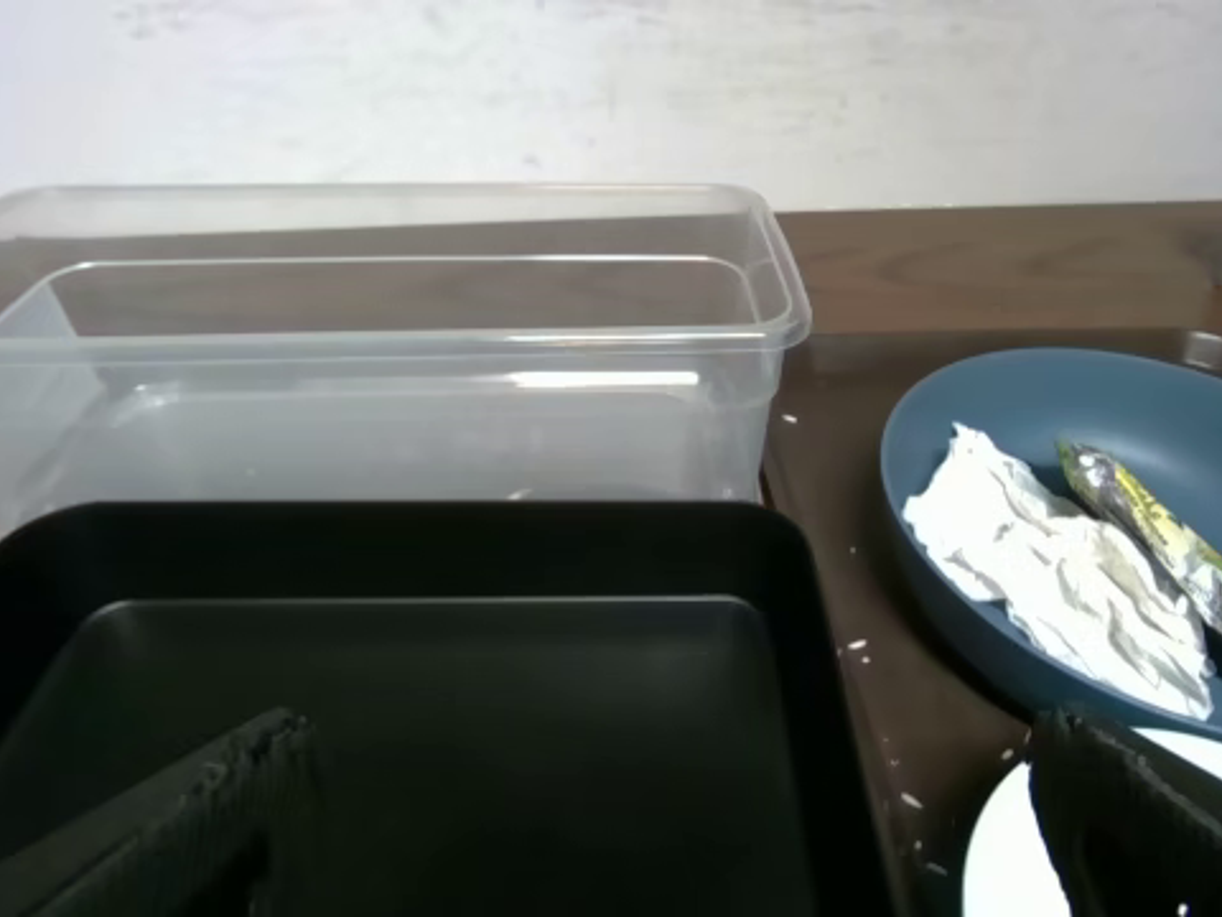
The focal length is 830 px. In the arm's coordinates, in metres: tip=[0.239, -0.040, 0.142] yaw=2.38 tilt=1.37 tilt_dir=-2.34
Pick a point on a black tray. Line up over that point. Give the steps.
Black tray: pixel (362, 689)
Going straight down, the gripper lands: below the picture
Gap right in the picture ~ -0.096 m
Gap up in the picture ~ 0.115 m
Picture right, in the arm's axes = (cos(yaw), sin(yaw)) = (cos(2.38), sin(2.38)) = (-0.724, 0.690)
Picture up, in the arm's axes = (-sin(yaw), cos(yaw)) = (-0.690, -0.724)
Move = gap right * picture right + gap up * picture up = -0.096 * (-0.724, 0.690) + 0.115 * (-0.690, -0.724) = (-0.010, -0.149) m
Goal = tip + move = (0.239, -0.040) + (-0.010, -0.149) = (0.229, -0.189) m
Length of the move = sqrt((-0.010)**2 + (-0.149)**2) = 0.149 m
Lined up already (within 0.02 m)? 0.149 >= 0.02, so no
